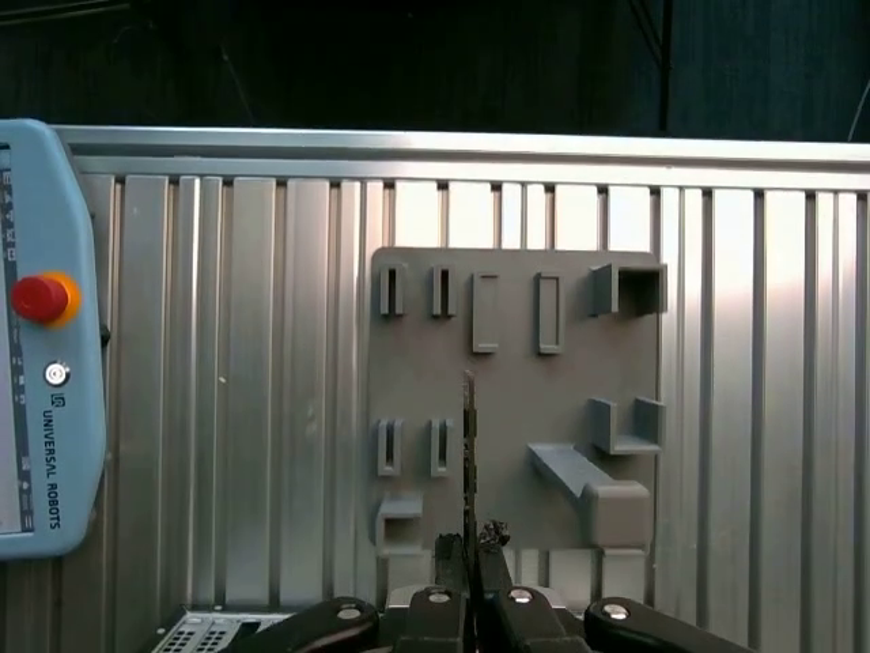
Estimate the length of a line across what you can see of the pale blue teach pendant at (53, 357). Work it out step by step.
Actual size ≈ 28.6 cm
Endpoints: (53, 129), (53, 555)
Apparent size = 555 − 129 = 426 px
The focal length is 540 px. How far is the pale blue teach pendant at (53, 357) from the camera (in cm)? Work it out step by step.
Distance = focal length × actual size / apparent size = 540 × 28.6 / 426 = 36.3 cm
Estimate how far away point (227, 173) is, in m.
0.392
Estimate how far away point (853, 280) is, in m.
0.403
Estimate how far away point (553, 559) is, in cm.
39.6
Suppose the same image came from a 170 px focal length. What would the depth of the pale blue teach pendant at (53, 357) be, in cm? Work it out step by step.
Distance = focal length × actual size / apparent size = 170 × 28.6 / 426 = 11.4 cm
